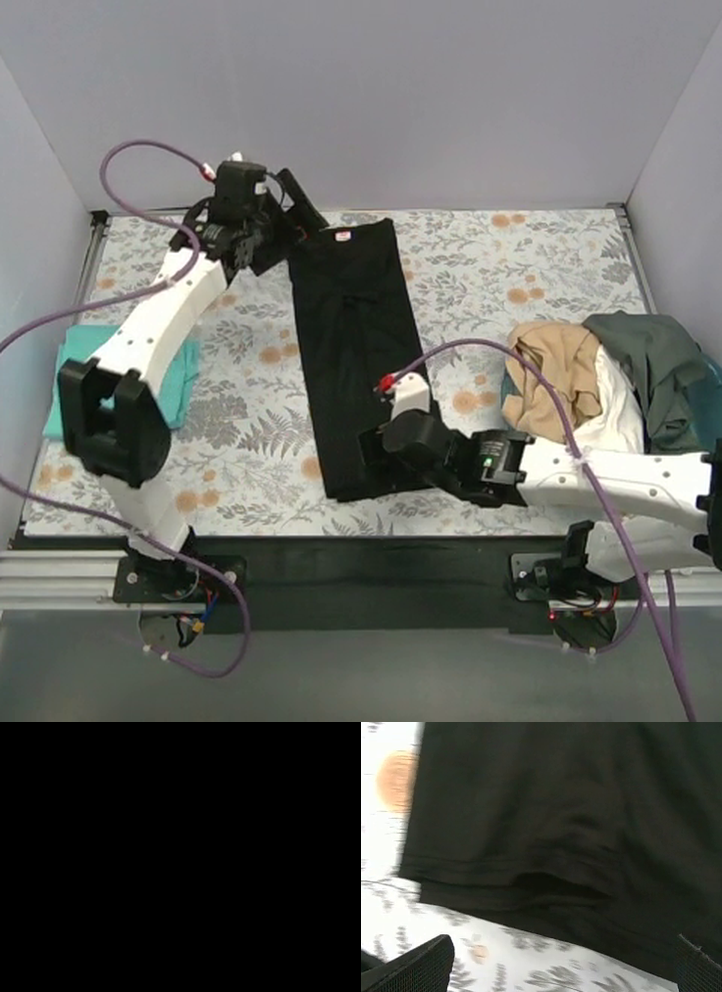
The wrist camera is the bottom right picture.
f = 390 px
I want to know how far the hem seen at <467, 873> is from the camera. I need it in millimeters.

231

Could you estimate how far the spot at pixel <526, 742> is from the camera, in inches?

8.9

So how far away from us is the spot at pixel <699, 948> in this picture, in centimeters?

12.1

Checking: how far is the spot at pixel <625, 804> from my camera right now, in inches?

8.3

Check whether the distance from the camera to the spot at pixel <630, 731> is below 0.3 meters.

yes

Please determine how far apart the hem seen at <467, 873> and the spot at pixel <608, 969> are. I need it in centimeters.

10.0

